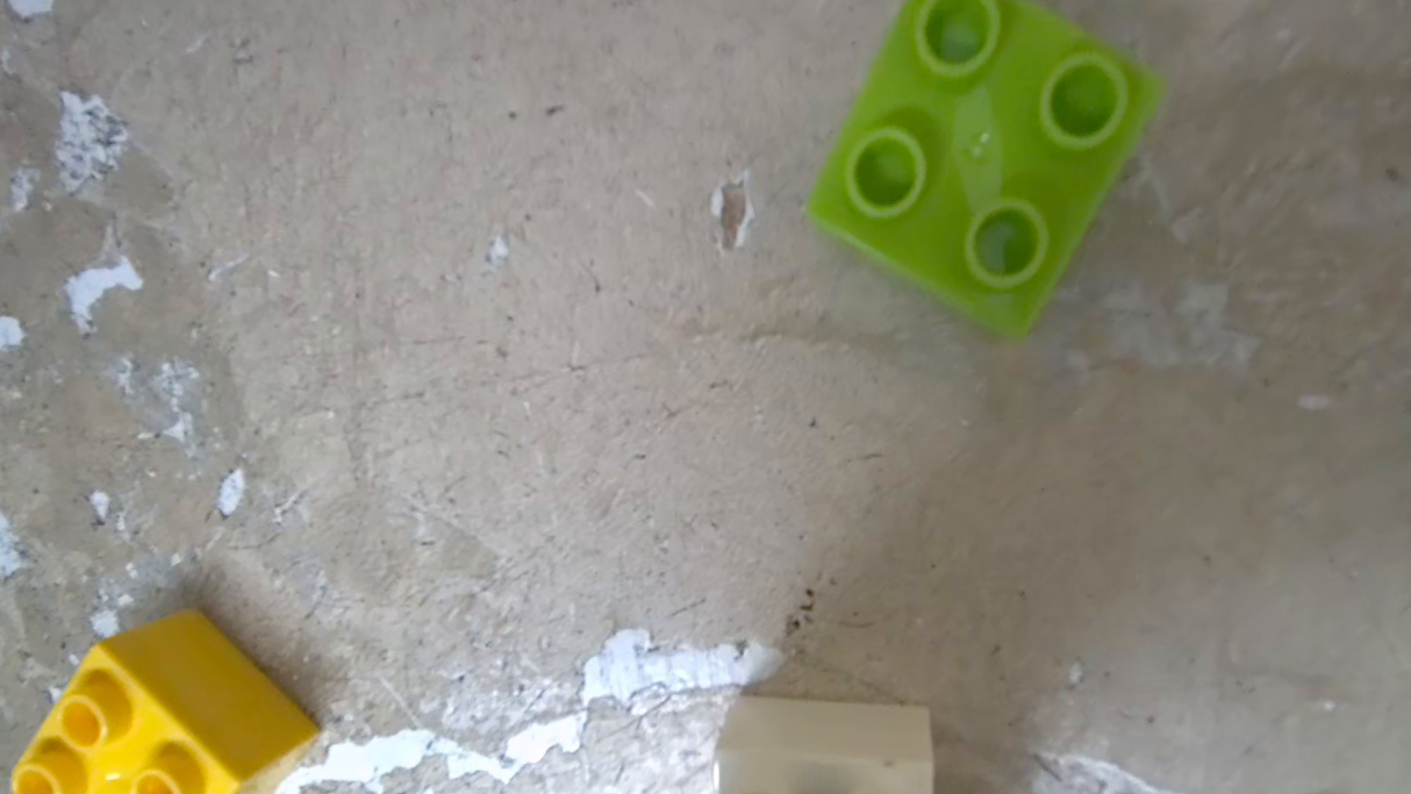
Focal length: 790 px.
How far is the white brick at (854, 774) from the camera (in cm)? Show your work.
True size ~ 3.1 cm
Endpoints: (717, 766), (934, 780)
Size in the image = sqrt((934 - 717)**2 + (780 - 766)**2) = 217 px
Distance from the camera = focal length * true size / size in the image = 790 * 3.1 / 217 = 11.3 cm
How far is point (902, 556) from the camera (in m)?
0.12
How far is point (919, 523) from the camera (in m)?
0.12
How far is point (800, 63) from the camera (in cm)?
11.4
